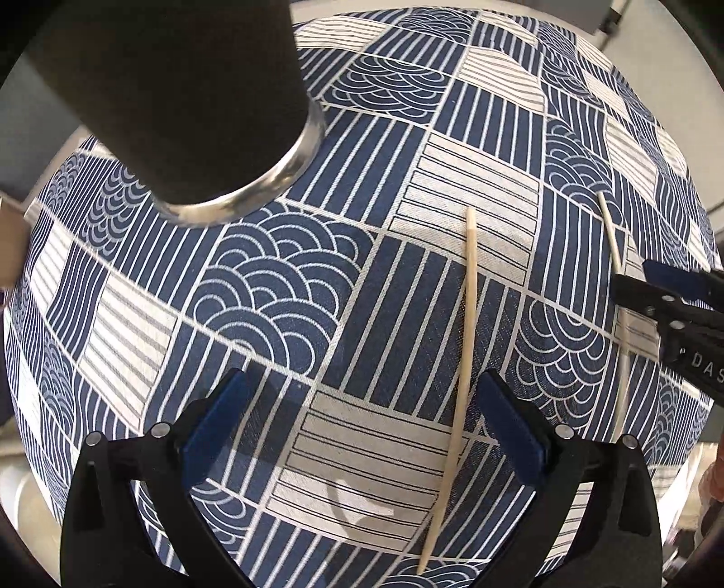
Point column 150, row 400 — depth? 10.9 centimeters from the camera.
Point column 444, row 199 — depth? 13.0 centimeters from the camera.
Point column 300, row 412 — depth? 11.1 centimeters from the camera.
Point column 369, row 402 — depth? 11.2 centimeters from the camera.
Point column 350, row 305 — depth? 12.0 centimeters from the camera.
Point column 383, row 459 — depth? 10.7 centimeters from the camera.
